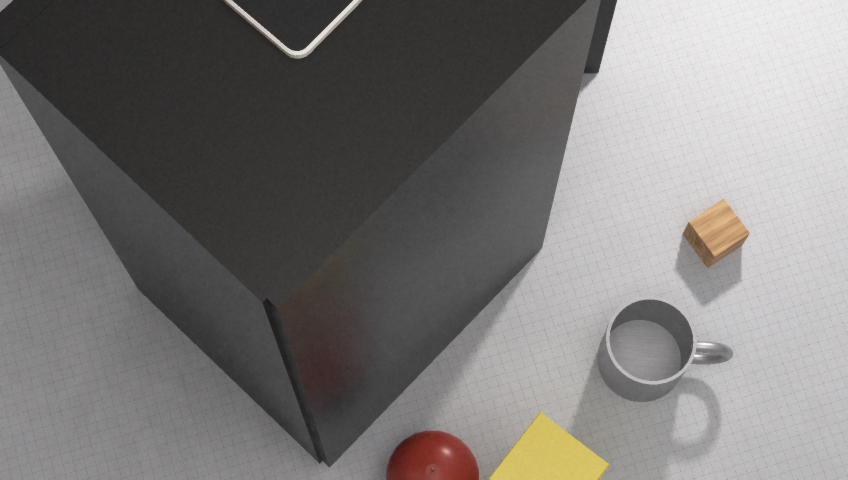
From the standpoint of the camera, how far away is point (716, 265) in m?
1.571

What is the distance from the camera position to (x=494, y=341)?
1551 mm

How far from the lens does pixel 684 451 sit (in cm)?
152.2

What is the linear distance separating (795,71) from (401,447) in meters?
0.525

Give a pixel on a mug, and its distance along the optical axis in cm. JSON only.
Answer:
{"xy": [652, 349], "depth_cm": 154.4}

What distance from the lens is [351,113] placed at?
3.304ft

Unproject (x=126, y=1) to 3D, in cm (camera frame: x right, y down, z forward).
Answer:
(-17.8, -14.3, 102.7)

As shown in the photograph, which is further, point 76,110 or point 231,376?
point 231,376

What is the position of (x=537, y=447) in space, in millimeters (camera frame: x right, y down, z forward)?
(87, 159, 1318)

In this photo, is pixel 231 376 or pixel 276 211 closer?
pixel 276 211

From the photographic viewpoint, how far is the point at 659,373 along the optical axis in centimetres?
153.8

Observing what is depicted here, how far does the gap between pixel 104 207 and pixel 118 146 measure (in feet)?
0.788

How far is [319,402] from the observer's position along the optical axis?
4.158 ft

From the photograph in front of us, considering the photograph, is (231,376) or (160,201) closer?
(160,201)

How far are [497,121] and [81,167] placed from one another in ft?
0.939

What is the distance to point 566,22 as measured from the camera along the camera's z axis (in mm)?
1027

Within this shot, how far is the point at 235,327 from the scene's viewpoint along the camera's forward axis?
118.4 centimetres

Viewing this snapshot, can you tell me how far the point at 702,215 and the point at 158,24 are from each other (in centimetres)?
67.0
